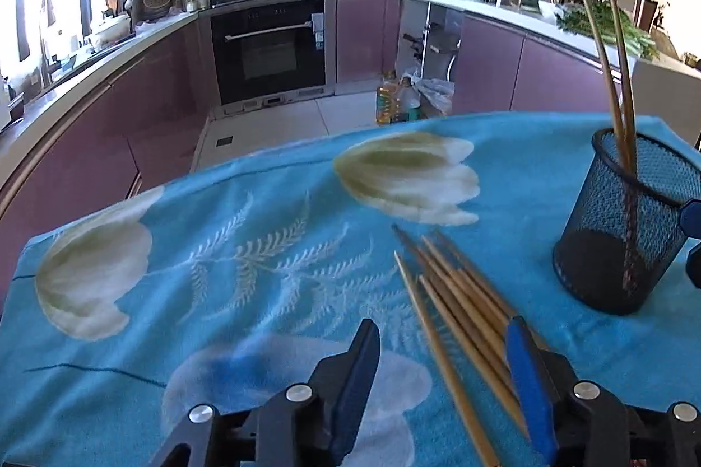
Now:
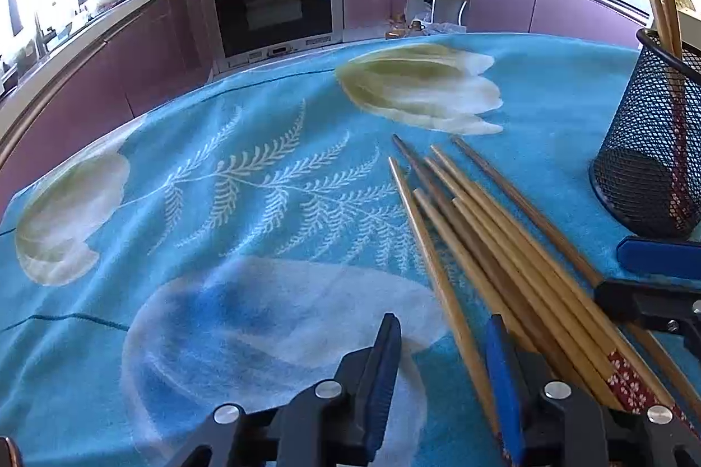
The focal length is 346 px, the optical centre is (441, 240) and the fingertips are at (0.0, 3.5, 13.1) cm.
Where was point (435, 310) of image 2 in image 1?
[420, 378]
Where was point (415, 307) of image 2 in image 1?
[404, 377]
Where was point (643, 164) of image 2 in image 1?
[602, 243]
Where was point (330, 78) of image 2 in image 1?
[329, 169]
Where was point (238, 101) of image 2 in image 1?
[249, 186]
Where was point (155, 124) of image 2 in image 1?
[173, 200]
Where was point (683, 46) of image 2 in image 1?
[638, 136]
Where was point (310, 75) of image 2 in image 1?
[312, 165]
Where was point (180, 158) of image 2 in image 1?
[198, 236]
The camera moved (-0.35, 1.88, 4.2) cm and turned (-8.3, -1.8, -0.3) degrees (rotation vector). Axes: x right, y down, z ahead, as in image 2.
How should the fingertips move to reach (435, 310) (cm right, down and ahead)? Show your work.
Same point in image 1: (420, 378)
Lens distortion: too large to triangulate
Depth by eye ≈ 13.6 cm
Right of the camera = (x − centre x) × depth / focal length = (435 − 441) × 13.6 / 346 = -0.2 cm
Down from the camera = (y − centre y) × depth / focal length = (310 − 240) × 13.6 / 346 = 2.8 cm
Offset = (right, down, depth) − fingertips = (-0.2, 2.8, 13.6) − (0.0, 3.5, 13.1) = (-0.2, -0.7, 0.5) cm
Between the fingers? maybe
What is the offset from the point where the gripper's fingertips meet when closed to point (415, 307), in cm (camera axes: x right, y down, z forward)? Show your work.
Same point in image 1: (404, 377)
Lens distortion: too large to triangulate
Depth by eye ≈ 13.5 cm
Right of the camera = (x − centre x) × depth / focal length = (415 − 441) × 13.5 / 346 = -1.0 cm
Down from the camera = (y − centre y) × depth / focal length = (307 − 240) × 13.5 / 346 = 2.6 cm
Offset = (right, down, depth) − fingertips = (-1.0, 2.6, 13.5) − (0.0, 3.5, 13.1) = (-1.0, -0.9, 0.4) cm
Between the fingers? maybe
